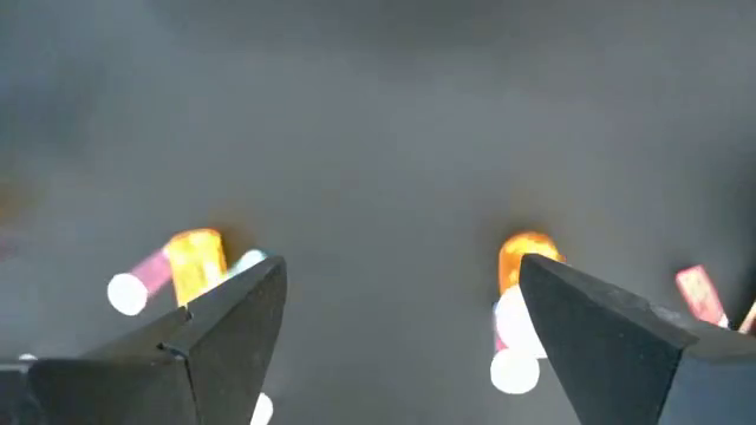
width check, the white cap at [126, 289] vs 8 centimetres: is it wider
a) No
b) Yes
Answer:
a) No
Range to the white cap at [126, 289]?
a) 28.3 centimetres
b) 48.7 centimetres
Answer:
a) 28.3 centimetres
